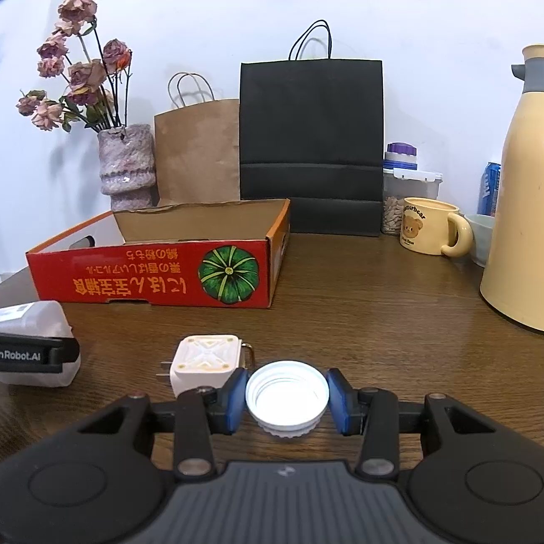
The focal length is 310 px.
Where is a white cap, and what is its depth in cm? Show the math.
Position in the image: (286, 397)
Edges: (287, 360), (287, 437)
Size in the image = 437 − 360 = 77 px
Physical size ≈ 3.3 cm
Distance = focal length × physical size ÷ size in the image = 310 × 3.3 ÷ 77 = 13.3 cm
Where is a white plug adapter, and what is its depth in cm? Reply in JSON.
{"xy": [207, 362], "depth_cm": 18.2}
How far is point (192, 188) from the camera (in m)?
0.591
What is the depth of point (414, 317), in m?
0.288
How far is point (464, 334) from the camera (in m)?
0.257
